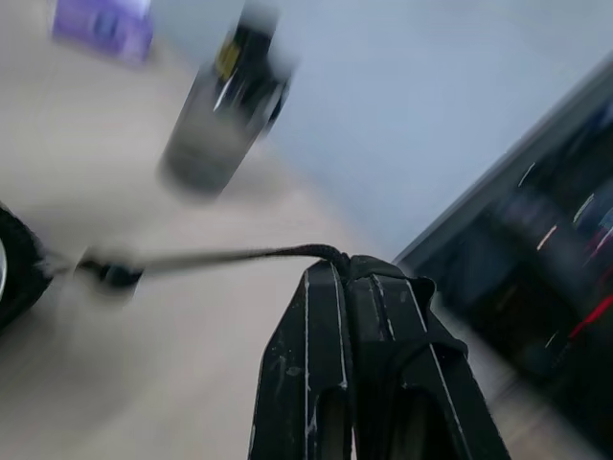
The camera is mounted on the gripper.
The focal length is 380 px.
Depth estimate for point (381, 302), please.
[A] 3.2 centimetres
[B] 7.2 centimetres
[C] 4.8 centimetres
B
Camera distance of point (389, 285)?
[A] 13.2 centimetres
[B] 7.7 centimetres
B
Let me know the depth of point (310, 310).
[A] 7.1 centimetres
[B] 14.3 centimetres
A
